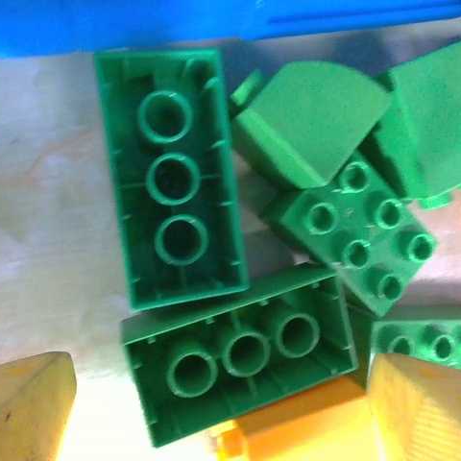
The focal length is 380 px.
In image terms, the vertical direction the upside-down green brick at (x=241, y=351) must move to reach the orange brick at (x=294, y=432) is down.
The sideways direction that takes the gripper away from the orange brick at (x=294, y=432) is left.
